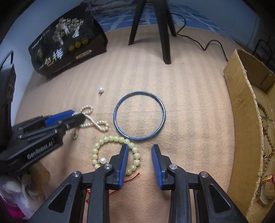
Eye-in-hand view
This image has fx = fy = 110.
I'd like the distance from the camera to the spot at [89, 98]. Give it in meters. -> about 0.167 meters
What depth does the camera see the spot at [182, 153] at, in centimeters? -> about 11.3 centimeters
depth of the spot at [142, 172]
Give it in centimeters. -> about 11.3 centimeters
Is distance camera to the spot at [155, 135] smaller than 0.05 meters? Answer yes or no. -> no
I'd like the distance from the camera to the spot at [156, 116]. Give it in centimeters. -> about 13.5 centimeters
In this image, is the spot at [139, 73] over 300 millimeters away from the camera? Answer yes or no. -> no
